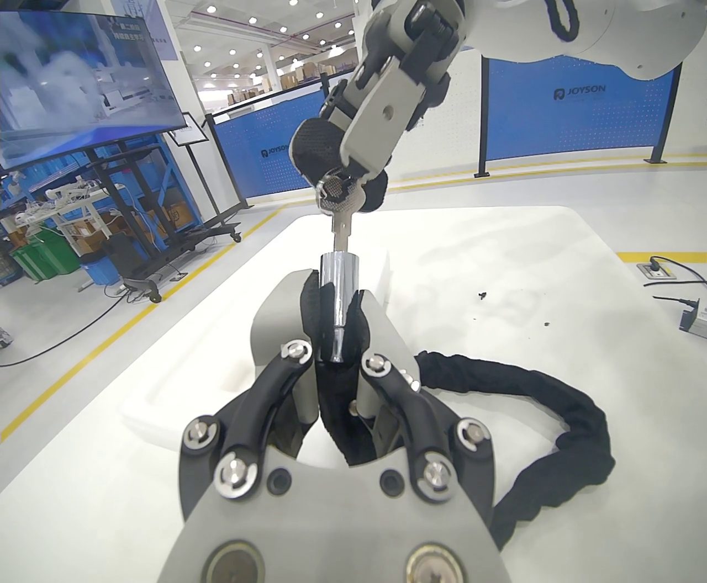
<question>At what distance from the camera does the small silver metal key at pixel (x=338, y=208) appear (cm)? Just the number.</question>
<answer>13.2</answer>
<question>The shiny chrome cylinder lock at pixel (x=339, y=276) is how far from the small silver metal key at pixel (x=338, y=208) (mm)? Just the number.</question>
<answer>36</answer>
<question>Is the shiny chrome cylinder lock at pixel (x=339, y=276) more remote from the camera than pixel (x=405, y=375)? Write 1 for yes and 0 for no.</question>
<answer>1</answer>
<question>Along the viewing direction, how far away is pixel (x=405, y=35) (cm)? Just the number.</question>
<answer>11.1</answer>
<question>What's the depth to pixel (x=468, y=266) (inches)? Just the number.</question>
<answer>15.1</answer>
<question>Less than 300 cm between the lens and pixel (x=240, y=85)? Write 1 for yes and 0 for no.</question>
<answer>0</answer>
